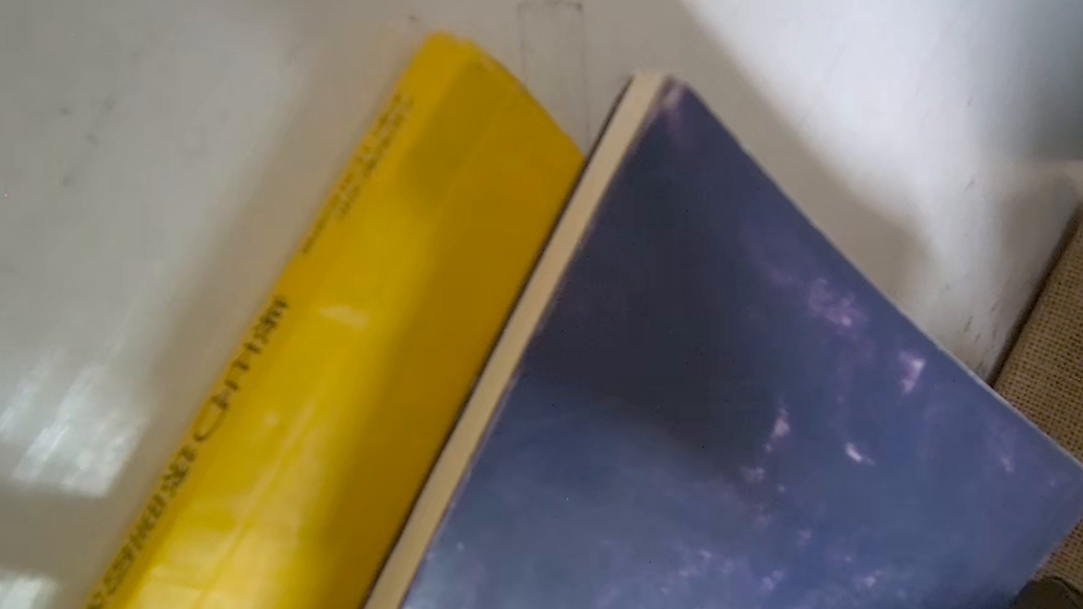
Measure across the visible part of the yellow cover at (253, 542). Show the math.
True size ≈ 3.3 cm
Edge pixels: (156, 484), (359, 606)
Apparent size = √((359 − 156)² + (606 − 484)²) = 237 px
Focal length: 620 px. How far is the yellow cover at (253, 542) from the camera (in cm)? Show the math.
Distance = focal length × true size ÷ apparent size = 620 × 3.3 ÷ 237 = 8.6 cm
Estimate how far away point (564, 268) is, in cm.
8.4
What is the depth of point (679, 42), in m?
0.109
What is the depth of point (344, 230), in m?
0.079
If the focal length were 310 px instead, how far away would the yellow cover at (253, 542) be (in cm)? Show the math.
Distance = focal length × true size ÷ apparent size = 310 × 3.3 ÷ 237 = 4.3 cm
